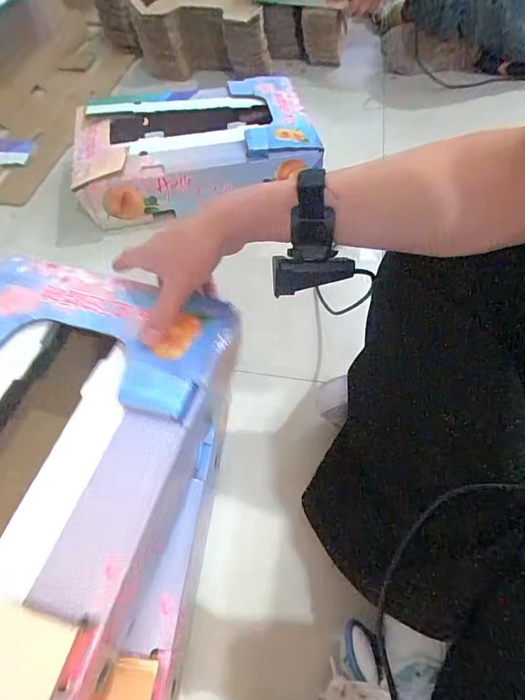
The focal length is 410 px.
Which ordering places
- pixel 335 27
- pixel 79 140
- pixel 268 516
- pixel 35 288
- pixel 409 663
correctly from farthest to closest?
pixel 335 27 > pixel 79 140 > pixel 268 516 > pixel 35 288 > pixel 409 663

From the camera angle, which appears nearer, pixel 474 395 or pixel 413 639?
pixel 413 639

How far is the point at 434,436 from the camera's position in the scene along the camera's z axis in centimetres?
41.6

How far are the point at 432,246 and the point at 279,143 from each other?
0.44m

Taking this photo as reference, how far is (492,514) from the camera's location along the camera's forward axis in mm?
376

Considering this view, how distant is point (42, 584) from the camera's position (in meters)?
0.27

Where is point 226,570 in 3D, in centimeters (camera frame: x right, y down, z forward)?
(-3.9, 23.8, 44.0)

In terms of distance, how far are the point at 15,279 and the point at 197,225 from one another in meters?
0.39

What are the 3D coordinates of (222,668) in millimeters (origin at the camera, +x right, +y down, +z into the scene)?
(-39, 311, 398)

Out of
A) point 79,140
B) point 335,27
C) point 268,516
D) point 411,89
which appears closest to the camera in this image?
point 268,516

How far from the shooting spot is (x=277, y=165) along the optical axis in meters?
0.68

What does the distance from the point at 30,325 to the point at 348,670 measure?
411mm

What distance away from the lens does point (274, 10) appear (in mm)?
917

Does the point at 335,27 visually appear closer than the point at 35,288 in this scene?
No

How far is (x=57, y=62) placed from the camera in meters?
0.91

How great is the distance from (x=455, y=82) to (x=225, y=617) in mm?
1177

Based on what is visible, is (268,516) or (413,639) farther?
(268,516)

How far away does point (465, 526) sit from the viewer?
1.248 ft

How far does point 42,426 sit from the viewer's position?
432 millimetres

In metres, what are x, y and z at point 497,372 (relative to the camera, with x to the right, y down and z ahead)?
(0.230, 0.022, 0.399)

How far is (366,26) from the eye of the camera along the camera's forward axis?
3.601 feet

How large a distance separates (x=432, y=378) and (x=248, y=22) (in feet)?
2.74

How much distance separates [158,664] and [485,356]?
0.39 metres
